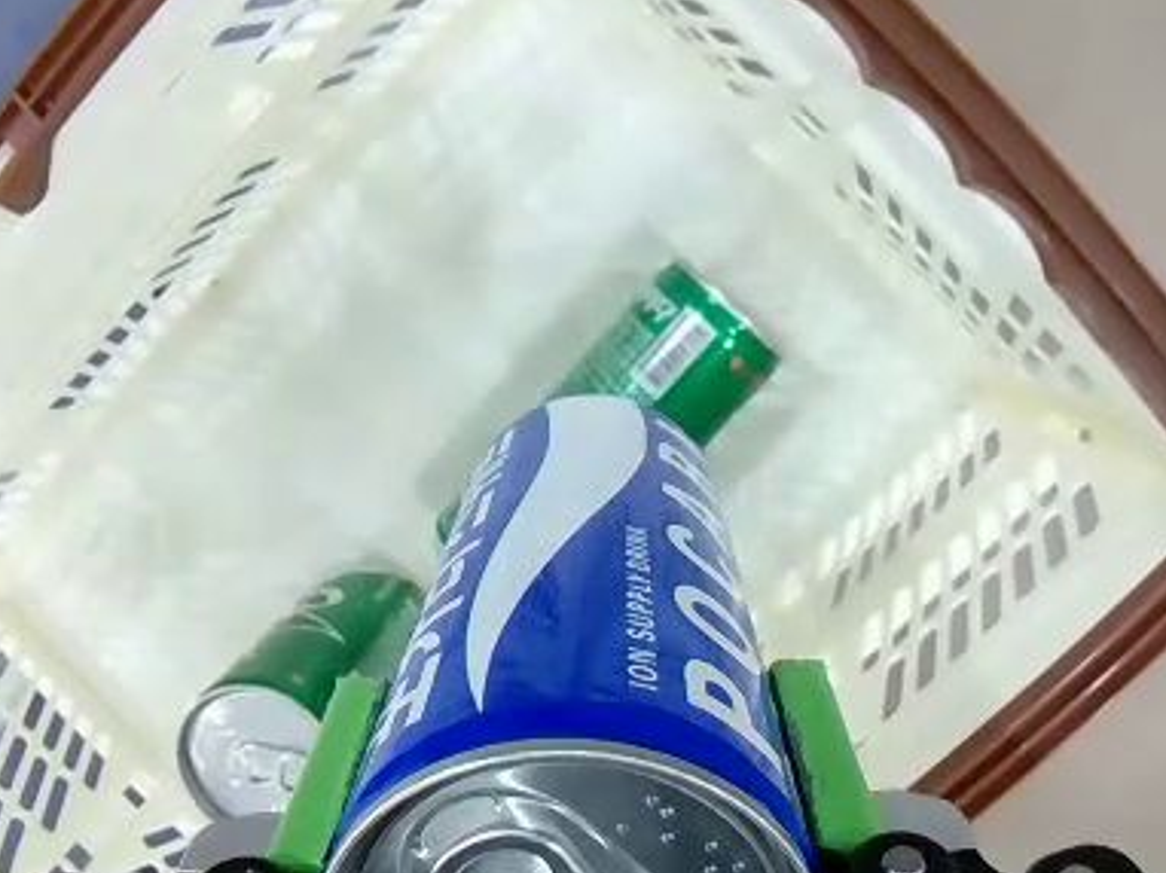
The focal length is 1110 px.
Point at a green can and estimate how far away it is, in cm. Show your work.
Pixel: (685, 355)
Endpoints: (610, 325), (721, 425)
Apparent size = √((721 − 610)² + (425 − 325)²) = 149 px
Actual size ≈ 4.9 cm
Distance from the camera = focal length × actual size ÷ apparent size = 1110 × 4.9 ÷ 149 = 36.5 cm
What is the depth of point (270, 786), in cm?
30.3
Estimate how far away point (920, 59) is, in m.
0.19
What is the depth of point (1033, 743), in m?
0.21
